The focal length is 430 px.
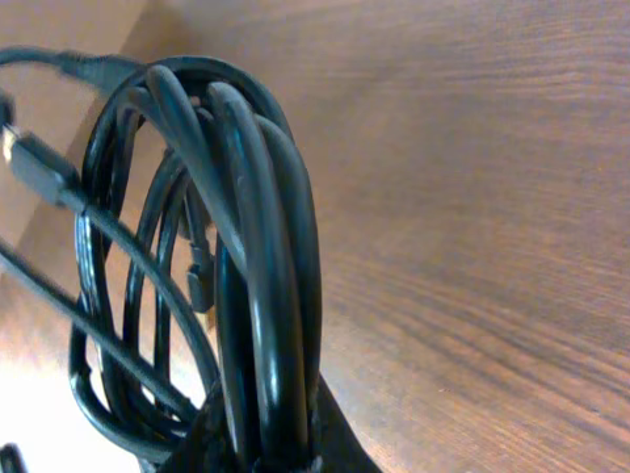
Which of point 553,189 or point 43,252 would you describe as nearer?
point 553,189

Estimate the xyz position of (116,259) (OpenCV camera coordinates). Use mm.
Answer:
(-246, 29, 509)

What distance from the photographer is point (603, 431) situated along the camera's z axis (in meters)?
0.193

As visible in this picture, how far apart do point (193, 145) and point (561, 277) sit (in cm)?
20.6

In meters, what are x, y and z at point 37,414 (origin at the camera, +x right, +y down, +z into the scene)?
(-0.338, 0.217, 0.490)

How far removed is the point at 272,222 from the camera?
73mm

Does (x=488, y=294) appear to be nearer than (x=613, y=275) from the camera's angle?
No

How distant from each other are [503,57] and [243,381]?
296 millimetres

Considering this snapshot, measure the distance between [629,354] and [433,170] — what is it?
0.146 m

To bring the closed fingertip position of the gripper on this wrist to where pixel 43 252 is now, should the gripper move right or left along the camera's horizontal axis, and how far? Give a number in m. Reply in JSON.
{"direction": "left", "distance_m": 0.440}

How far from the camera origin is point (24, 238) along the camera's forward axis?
2.482ft

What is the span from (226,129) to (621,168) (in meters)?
0.224

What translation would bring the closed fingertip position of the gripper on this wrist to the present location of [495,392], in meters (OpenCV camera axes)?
(0.098, 0.044, 0.127)

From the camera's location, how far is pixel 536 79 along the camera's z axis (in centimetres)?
27.1

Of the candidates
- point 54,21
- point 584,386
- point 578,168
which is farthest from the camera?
point 54,21

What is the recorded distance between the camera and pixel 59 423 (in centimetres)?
45.3

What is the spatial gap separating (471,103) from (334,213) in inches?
4.76

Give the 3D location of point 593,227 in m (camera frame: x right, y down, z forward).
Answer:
(0.139, -0.004, 0.223)

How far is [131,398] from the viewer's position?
0.491 feet

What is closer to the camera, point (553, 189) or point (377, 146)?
point (553, 189)

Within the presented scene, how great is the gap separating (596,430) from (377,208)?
172 millimetres

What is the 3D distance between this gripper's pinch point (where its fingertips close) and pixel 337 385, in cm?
19.0

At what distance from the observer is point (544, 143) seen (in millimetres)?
253

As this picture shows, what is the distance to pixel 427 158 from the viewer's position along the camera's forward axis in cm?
29.7

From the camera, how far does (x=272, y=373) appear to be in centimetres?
6.7

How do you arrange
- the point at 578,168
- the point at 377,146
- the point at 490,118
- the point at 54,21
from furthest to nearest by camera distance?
1. the point at 54,21
2. the point at 377,146
3. the point at 490,118
4. the point at 578,168

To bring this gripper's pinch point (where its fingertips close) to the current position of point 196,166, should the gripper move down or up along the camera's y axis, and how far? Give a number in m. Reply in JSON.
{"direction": "up", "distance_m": 0.049}
